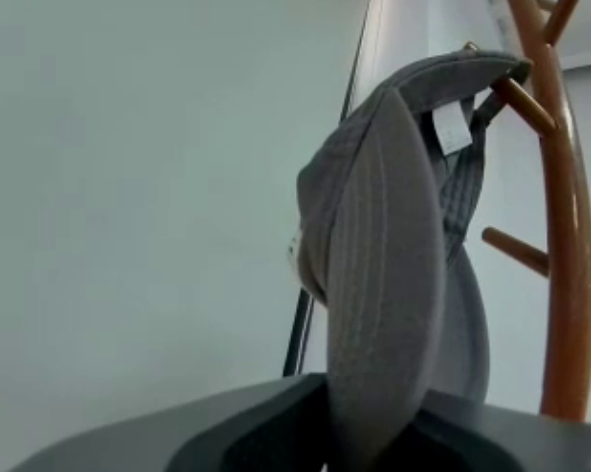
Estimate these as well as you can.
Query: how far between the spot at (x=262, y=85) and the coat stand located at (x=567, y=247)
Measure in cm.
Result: 60.2cm
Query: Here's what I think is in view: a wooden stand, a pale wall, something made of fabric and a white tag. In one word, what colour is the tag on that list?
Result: White
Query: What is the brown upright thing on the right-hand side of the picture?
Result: A wooden coat stand
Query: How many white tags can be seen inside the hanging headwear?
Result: Just one
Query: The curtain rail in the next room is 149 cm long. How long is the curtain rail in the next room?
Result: The curtain rail in the next room is 149 cm long.
